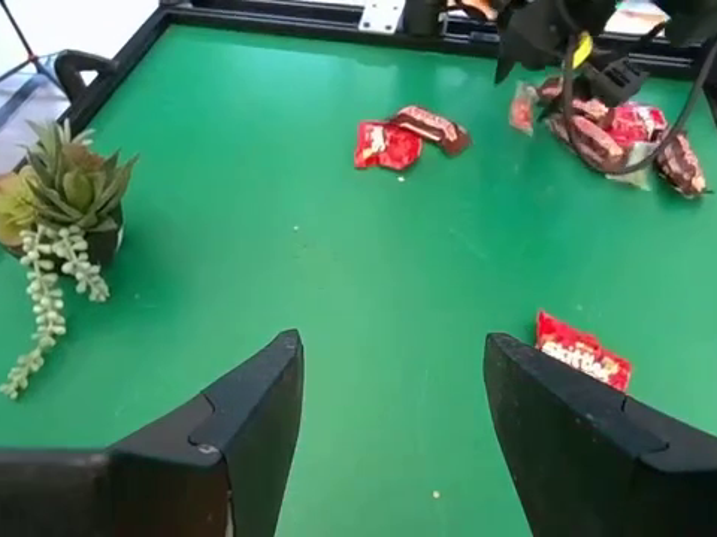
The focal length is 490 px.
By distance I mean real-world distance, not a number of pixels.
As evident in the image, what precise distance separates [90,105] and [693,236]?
655 mm

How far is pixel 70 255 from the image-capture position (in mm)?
362

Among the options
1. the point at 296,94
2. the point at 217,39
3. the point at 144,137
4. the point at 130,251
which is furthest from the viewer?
the point at 217,39

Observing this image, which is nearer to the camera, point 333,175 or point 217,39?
point 333,175

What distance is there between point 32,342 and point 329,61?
47.2 cm

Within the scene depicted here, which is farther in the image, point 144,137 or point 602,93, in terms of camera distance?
point 144,137

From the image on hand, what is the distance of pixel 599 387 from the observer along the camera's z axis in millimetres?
77

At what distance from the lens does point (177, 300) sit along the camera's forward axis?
407 millimetres

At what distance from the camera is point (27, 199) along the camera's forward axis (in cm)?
36.0

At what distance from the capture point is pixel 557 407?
7.4 cm

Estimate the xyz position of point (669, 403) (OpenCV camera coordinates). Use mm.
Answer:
(233, 101, 370)

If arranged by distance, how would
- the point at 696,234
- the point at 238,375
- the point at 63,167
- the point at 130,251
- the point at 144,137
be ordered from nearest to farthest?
the point at 238,375, the point at 63,167, the point at 130,251, the point at 696,234, the point at 144,137

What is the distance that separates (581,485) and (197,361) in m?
0.346

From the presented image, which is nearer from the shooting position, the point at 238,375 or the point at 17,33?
the point at 238,375

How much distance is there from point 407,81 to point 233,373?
23.07 inches

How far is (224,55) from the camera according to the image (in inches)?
24.77

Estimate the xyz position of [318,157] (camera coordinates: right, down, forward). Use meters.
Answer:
(-0.043, -0.119, 0.519)

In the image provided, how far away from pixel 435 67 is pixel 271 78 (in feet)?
0.688

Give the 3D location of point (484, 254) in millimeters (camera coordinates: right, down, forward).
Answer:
(114, -13, 449)

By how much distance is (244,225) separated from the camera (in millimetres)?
459

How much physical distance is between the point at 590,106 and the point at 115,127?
1.755ft

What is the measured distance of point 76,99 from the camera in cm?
54.8

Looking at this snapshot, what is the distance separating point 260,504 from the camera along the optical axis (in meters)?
0.074
